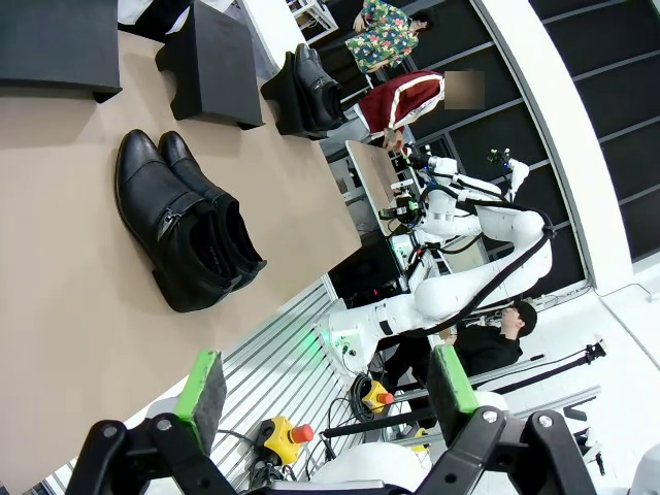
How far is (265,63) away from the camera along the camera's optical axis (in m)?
1.163

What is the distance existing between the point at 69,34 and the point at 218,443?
690 mm

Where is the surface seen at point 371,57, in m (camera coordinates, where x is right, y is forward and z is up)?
(0.350, 2.814, 1.632)

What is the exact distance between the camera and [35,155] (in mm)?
336

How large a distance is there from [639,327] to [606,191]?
1703mm

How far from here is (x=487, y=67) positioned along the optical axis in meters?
3.958

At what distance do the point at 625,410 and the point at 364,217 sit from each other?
2.664 metres

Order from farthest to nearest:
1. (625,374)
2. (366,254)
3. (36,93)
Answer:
(625,374)
(366,254)
(36,93)

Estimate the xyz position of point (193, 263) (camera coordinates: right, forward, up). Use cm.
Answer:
(-16.5, 43.2, -1.2)

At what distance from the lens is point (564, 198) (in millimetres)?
3998

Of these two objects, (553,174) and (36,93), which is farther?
(553,174)

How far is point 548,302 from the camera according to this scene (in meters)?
4.256

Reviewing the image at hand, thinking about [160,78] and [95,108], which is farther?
[160,78]

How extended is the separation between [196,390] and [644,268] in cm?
550.2

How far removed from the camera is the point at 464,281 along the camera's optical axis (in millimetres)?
964

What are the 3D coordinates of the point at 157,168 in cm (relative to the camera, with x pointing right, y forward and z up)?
(-23.6, 46.6, 11.6)

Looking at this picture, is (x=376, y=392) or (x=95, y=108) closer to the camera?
(x=95, y=108)

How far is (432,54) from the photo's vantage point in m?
4.136

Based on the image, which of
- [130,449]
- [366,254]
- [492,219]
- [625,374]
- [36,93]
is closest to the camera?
[130,449]

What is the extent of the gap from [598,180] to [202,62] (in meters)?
4.658

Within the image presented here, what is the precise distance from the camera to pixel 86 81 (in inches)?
14.12

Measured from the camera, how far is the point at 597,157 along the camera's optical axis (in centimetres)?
358.0

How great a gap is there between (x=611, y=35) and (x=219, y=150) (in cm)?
501.6
